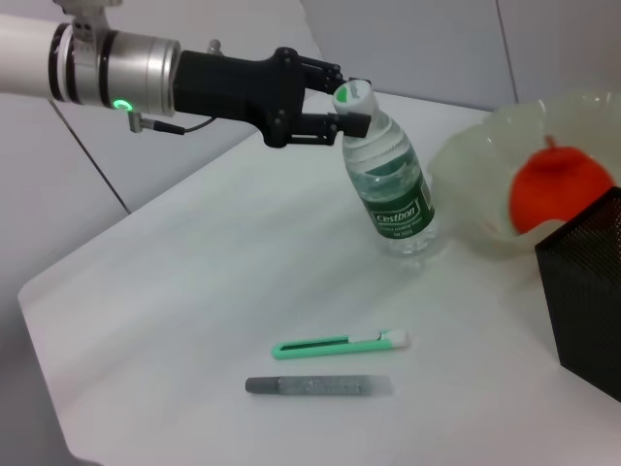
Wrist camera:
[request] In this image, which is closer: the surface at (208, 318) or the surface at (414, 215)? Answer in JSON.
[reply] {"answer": "surface at (414, 215)"}
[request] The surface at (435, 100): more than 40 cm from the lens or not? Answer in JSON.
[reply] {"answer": true}
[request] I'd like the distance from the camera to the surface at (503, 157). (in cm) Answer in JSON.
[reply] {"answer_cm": 60.7}
